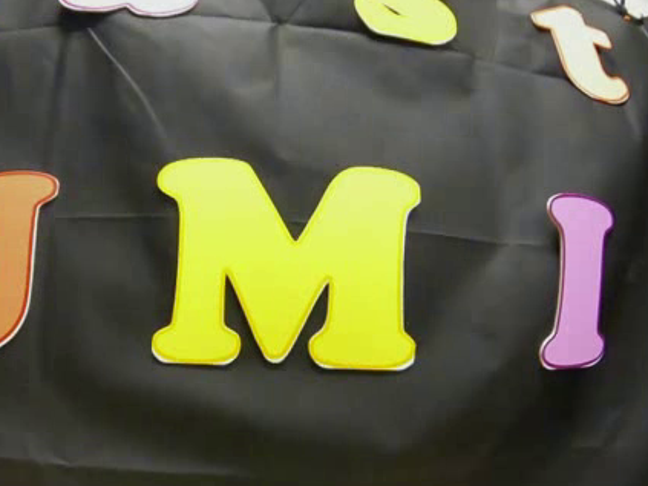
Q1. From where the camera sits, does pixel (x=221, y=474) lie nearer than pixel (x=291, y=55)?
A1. Yes.

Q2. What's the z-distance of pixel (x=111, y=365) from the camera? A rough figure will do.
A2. Around 0.53 m.

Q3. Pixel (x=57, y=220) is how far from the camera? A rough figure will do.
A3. Around 0.57 m.

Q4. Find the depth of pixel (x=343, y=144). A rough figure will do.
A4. Around 0.68 m.

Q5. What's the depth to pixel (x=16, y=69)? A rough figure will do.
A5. Around 0.60 m.

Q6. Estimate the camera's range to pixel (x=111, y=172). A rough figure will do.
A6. Around 0.60 m.

